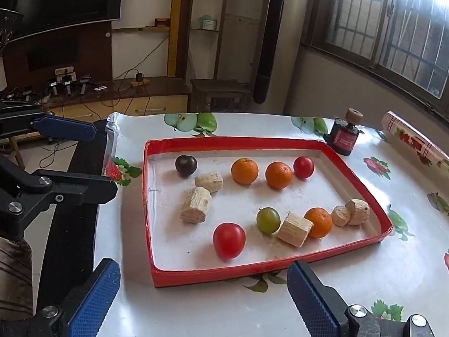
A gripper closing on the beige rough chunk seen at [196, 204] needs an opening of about 2.6 cm.
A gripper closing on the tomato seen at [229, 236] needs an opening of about 3.0 cm.
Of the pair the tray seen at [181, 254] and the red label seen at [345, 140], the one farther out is the red label.
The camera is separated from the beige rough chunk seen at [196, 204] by 24.0 cm.
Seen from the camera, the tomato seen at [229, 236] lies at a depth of 21.6 cm.
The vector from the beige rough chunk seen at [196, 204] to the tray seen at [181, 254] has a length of 5.1 cm.
